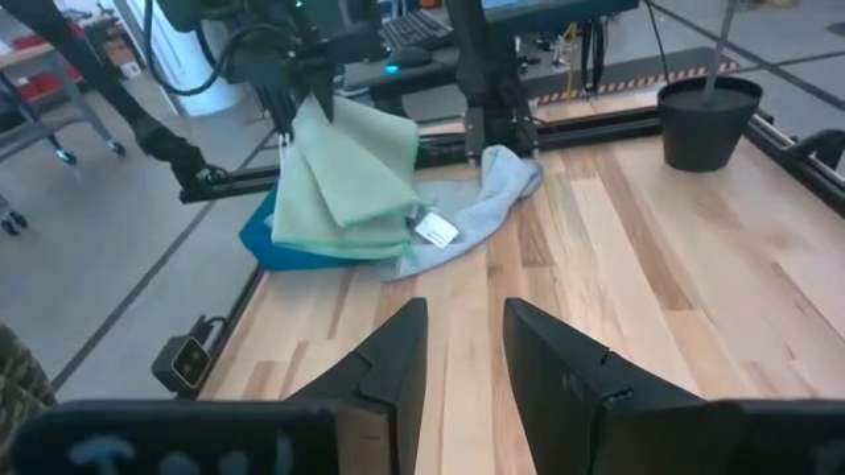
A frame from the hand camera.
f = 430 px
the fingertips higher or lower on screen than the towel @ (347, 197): lower
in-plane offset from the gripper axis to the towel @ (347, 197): left: 0.10 m, down: 0.08 m
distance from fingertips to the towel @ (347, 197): 0.42 m
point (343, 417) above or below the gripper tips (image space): below
